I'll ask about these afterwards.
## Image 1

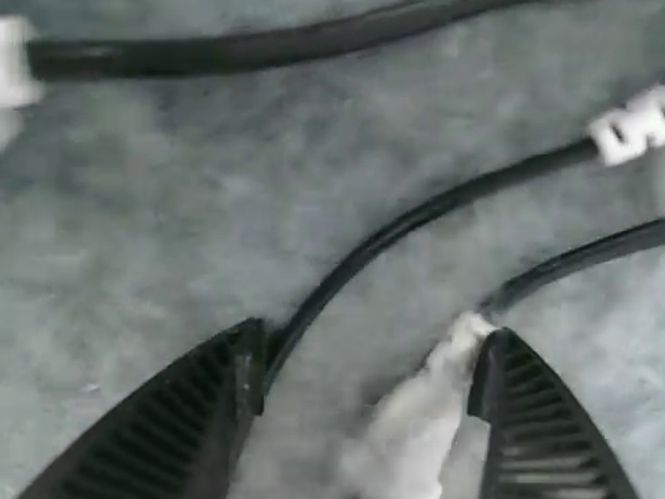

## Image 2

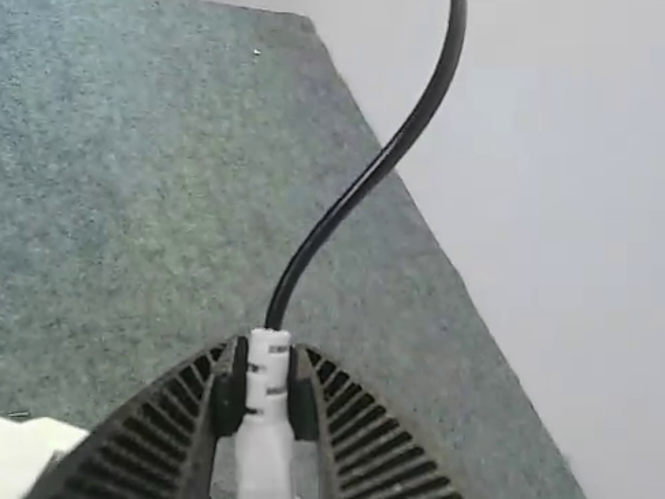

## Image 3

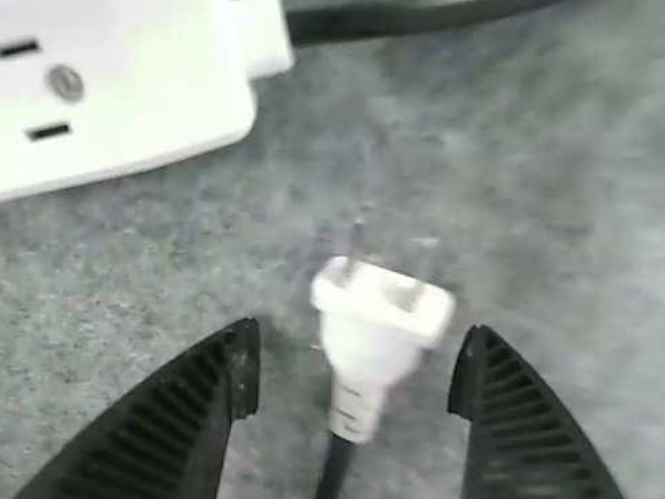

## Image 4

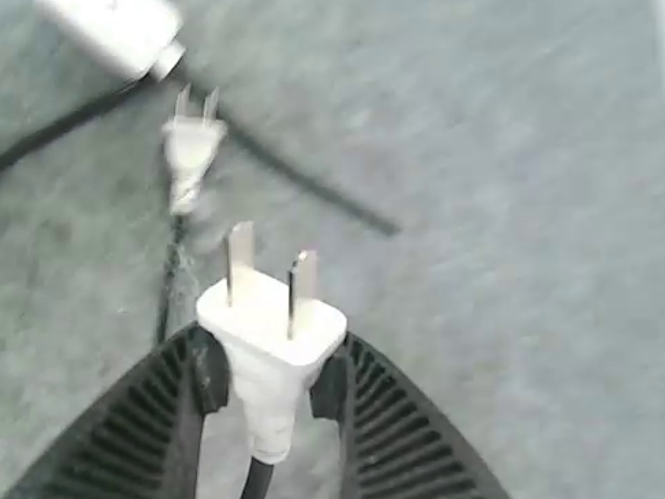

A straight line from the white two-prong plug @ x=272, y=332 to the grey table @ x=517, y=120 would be 283 mm long.
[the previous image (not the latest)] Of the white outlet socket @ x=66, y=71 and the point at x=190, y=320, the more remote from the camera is the point at x=190, y=320.
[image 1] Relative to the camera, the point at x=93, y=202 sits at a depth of 103 mm.
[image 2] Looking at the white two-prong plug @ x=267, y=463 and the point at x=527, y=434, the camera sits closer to the white two-prong plug @ x=267, y=463.
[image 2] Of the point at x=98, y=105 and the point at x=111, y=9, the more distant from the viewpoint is the point at x=111, y=9.
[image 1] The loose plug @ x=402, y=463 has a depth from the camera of 126 mm.
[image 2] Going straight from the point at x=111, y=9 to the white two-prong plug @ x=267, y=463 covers 556 mm.
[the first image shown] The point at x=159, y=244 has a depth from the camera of 107 mm.
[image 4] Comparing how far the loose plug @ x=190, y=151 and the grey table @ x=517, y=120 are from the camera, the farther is the grey table.
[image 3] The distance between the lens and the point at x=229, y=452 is 135 mm.
